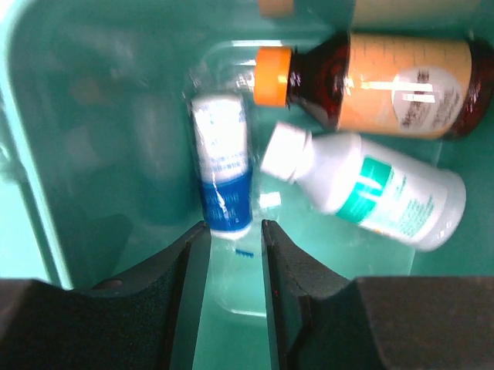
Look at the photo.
Q1. With respect to the gripper, is the white bottle at pixel (357, 180) located on the left or on the right? Answer in a sentence.
A1. Horizontally, the white bottle at pixel (357, 180) is offset from the gripper to the right.

Q2. how far sideways is the green label from the tool tip
(in inches) Answer in a sentence.
A2. The sideways correction needed to align the end effector with the green label is 2.6in right.

Q3. what's the side-to-side gap from the fingers to the brown bottle at pixel (387, 85)
(in inches) Answer in a sentence.
A3. Laterally, the brown bottle at pixel (387, 85) lies away from the gripper tips by 2.5in right.

Q4. How far is the white bottle at pixel (357, 180) from where the picture was taken? (in inches) Answer in a sentence.
A4. The scene depth at the white bottle at pixel (357, 180) is 5.6in.

